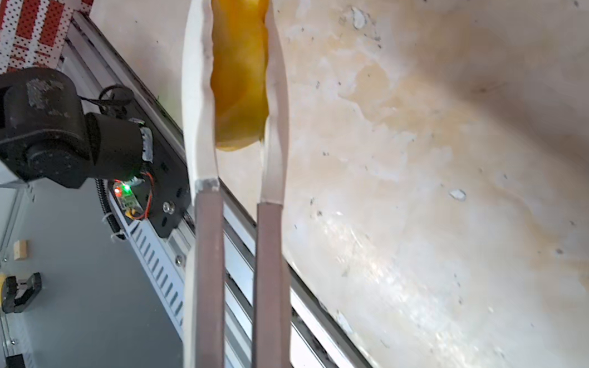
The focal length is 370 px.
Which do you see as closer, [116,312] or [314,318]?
[314,318]

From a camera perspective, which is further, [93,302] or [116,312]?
[93,302]

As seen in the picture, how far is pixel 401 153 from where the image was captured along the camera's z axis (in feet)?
0.79

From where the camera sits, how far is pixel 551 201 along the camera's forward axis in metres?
0.20

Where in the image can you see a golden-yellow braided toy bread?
(239,59)

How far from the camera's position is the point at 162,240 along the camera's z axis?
1.191 ft

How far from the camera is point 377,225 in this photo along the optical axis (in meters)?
0.25

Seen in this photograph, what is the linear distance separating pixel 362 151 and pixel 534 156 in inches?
3.44

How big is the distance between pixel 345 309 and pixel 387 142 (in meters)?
0.10

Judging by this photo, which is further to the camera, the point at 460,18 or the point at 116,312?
the point at 116,312

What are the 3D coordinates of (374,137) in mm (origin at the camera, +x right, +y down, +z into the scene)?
(48, -27, 252)

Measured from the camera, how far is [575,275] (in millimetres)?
193

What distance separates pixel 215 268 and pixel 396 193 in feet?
0.58

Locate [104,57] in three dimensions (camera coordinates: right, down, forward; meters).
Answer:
(-0.258, -0.161, 0.475)

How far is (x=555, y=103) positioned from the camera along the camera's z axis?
20.4 centimetres

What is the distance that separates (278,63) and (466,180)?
14.3 centimetres

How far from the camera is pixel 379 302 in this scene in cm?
24.2

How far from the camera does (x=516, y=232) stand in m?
0.21
